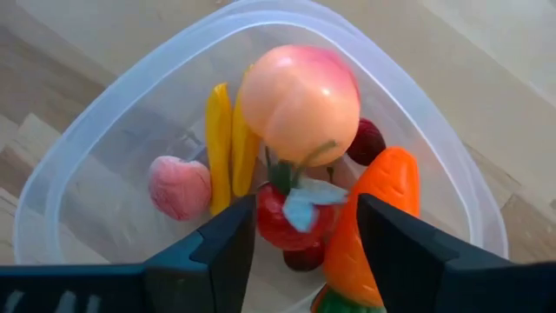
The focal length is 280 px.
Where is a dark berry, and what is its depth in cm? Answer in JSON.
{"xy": [367, 142], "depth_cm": 13.8}
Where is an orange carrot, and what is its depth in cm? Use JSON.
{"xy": [350, 248], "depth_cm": 12.3}
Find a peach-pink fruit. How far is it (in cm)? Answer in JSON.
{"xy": [299, 99], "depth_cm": 10.6}
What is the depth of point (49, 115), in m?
0.153
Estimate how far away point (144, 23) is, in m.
0.153
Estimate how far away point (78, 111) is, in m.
0.153
